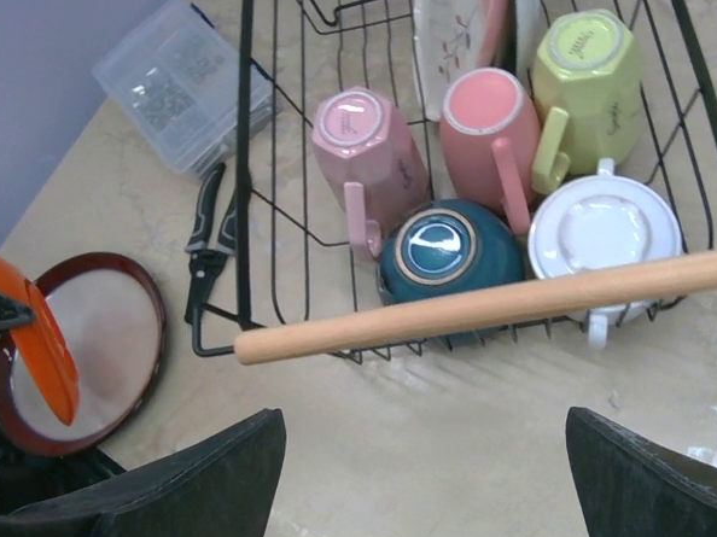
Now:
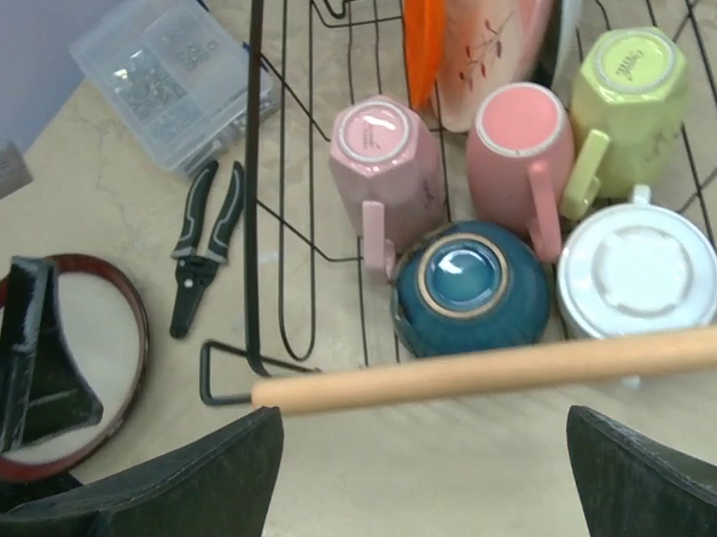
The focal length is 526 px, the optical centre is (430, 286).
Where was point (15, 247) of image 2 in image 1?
[47, 248]
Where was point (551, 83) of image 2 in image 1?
[514, 68]
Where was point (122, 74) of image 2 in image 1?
[140, 90]
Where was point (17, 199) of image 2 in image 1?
[50, 207]
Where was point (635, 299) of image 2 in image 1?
[597, 262]
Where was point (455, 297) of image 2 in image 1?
[430, 266]
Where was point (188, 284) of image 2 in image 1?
[200, 274]
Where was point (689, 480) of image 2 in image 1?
on the gripper
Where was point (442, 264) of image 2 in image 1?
[417, 237]
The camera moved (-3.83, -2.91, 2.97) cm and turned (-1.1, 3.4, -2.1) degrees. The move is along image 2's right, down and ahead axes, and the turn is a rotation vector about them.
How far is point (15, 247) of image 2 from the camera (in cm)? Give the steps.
Match in image 1: (47, 248)
Lens distortion: too large to triangulate
Depth by eye ~ 52.9 cm
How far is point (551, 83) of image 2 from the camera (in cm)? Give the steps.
Match in image 1: (514, 68)
Lens distortion: small
Corrected for the turn = (514, 68) rotated by (1.1, -3.4, 2.1) degrees = (491, 61)
Parallax in x = 491 - 551 = -60 px
Pixels from centre = 491 - 430 = 61 px
Depth = (focal length * move right - pixels from centre * move ahead) / parallax = (526 * (-3.83) - 61 * 2.97) / (-60) = (-2014.58 - 181.17) / (-60) = -2195.75 / (-60) = 36.6 cm
